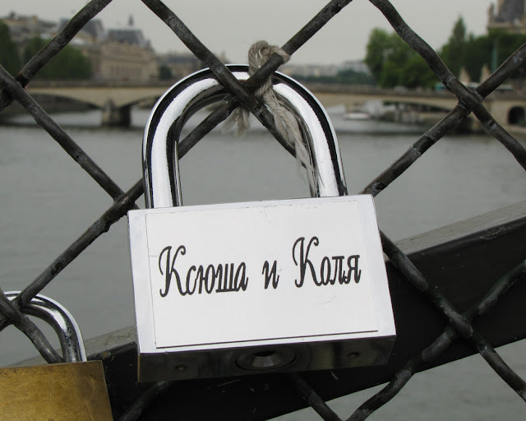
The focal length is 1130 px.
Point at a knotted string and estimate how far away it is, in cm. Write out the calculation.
Position in the image: (274, 107)
Opposite edges: (249, 49), (311, 191)
Size in the image = sqrt((311 - 249)^2 + (191 - 49)^2) = 155 px
Real size ≈ 4.2 cm
Depth = focal length * real size / size in the image = 1130 * 4.2 / 155 = 30.6 cm
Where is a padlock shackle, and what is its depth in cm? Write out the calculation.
Position in the image: (203, 96)
Opposite edges: (144, 136), (333, 131)
Size in the image = sqrt((333 - 144)^2 + (136 - 131)^2) = 189 px
Real size ≈ 5.0 cm
Depth = focal length * real size / size in the image = 1130 * 5.0 / 189 = 29.9 cm
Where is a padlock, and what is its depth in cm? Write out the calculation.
Position in the image: (234, 270)
Opposite edges: (153, 109), (325, 368)
Size in the image = sqrt((325 - 153)^2 + (368 - 109)^2) = 311 px
Real size ≈ 7.7 cm
Depth = focal length * real size / size in the image = 1130 * 7.7 / 311 = 28.0 cm
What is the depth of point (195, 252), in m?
0.278
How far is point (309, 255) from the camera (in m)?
0.280
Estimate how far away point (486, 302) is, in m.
0.335
